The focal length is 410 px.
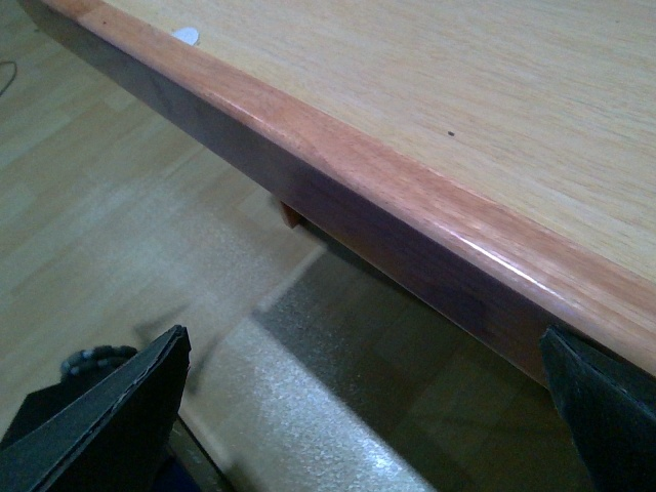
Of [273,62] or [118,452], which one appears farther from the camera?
[273,62]

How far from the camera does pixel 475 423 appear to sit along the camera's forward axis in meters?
0.742

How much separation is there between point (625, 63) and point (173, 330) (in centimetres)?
19.9

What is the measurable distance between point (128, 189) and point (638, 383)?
1166mm

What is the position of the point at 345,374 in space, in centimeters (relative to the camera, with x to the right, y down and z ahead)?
(3.5, 24.4, 80.4)

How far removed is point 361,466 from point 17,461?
758mm

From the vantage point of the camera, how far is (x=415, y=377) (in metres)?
0.790

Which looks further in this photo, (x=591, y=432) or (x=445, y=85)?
(x=445, y=85)

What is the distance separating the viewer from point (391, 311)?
85.1cm

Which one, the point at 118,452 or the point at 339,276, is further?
the point at 339,276

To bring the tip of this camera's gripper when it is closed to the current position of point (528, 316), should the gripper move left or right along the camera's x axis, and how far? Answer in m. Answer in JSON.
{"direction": "right", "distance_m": 0.045}

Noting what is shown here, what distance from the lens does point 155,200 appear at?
1.038 metres

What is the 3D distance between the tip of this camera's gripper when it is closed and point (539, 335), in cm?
4.9

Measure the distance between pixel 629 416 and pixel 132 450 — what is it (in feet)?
0.306

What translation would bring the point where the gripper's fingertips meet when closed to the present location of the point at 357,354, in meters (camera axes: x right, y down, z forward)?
(0.050, 0.185, 0.719)

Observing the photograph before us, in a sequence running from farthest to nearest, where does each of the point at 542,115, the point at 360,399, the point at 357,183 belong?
the point at 360,399 → the point at 542,115 → the point at 357,183

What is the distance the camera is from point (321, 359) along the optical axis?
0.821 metres

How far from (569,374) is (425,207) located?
5.5 centimetres

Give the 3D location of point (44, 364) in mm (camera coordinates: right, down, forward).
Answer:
(-609, 244, 867)

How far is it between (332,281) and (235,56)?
70.0 cm

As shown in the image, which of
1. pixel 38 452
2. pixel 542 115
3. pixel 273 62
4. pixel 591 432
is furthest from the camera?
pixel 273 62

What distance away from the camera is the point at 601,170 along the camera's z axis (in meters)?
0.140

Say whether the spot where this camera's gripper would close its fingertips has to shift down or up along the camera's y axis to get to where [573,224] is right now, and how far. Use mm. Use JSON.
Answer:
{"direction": "up", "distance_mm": 31}

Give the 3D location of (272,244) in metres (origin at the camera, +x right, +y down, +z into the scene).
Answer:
(-0.130, -0.015, 0.944)

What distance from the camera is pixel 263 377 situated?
2.677 feet

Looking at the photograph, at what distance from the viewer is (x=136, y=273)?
3.111 ft

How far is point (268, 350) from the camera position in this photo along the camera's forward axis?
840mm
